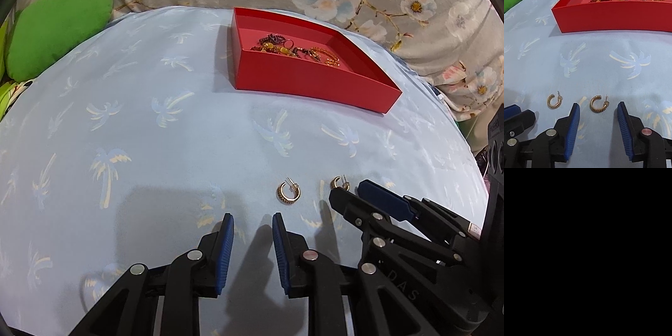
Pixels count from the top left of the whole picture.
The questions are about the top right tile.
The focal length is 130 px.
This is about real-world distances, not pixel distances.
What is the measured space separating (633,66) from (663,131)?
0.08 m

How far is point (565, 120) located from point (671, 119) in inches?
3.72

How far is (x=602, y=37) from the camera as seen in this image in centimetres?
18.2

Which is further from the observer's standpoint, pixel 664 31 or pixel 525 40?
pixel 525 40

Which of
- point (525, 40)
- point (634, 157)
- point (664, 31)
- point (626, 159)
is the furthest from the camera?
point (525, 40)

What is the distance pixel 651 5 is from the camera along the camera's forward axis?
0.13 metres

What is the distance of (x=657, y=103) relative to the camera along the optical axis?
0.12 metres

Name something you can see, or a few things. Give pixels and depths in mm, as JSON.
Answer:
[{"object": "red cardboard tray", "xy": [631, 21], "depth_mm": 164}]

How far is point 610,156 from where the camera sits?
105mm

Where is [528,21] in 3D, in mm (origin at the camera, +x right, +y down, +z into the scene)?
(-152, -149, 283)

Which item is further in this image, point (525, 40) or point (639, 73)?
point (525, 40)

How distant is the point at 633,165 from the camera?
0.09 meters

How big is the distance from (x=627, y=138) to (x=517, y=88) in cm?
16.1

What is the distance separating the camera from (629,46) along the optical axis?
0.16 m

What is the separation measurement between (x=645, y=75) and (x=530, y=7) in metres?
0.40

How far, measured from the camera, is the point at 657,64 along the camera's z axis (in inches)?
5.49

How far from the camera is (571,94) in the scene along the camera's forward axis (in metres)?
0.15

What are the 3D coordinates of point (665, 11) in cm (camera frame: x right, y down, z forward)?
(9.9, -9.3, 13.3)
